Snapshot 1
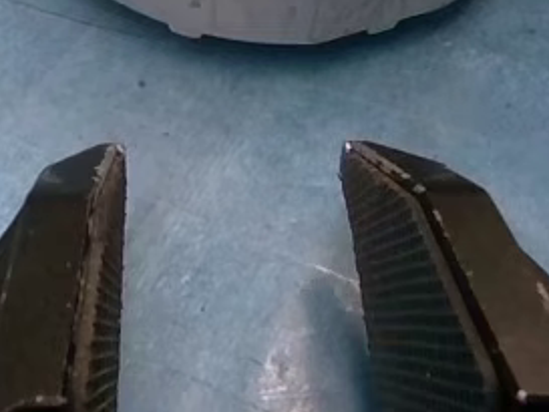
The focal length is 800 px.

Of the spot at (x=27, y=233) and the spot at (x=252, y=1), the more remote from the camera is the spot at (x=252, y=1).
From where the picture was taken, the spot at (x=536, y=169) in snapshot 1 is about 0.130 metres away.
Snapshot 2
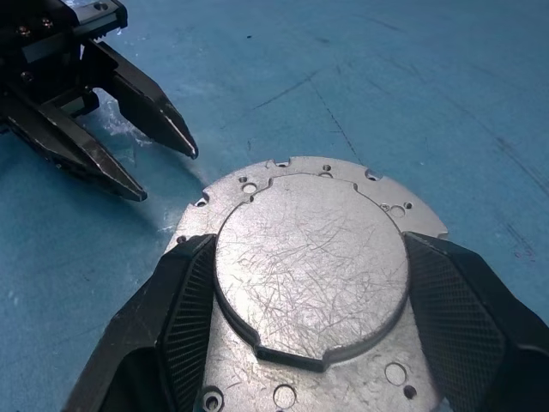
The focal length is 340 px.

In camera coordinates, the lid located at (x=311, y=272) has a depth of 0.094 metres.
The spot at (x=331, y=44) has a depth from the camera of 0.260 metres.
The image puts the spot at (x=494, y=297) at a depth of 0.067 metres.
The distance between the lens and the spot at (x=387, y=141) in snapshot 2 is 0.198 metres.
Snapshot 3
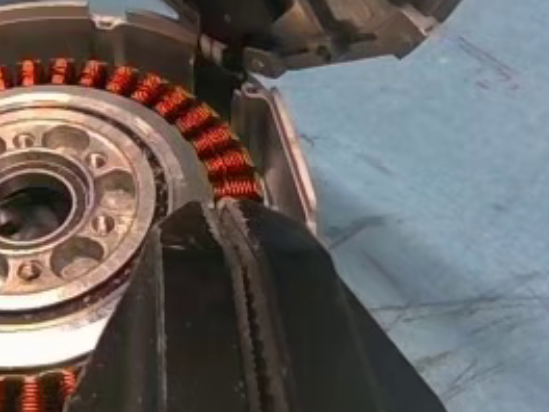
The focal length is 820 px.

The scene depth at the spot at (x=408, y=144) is 0.188 metres.
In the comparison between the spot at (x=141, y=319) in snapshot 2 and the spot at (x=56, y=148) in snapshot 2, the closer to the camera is the spot at (x=141, y=319) in snapshot 2.
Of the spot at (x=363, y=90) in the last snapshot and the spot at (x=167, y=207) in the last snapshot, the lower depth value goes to the spot at (x=167, y=207) in the last snapshot.
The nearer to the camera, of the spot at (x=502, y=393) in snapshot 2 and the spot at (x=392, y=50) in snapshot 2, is the spot at (x=502, y=393) in snapshot 2.
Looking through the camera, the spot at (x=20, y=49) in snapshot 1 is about 0.139 metres away.
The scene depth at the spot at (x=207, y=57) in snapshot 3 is 0.154 metres.
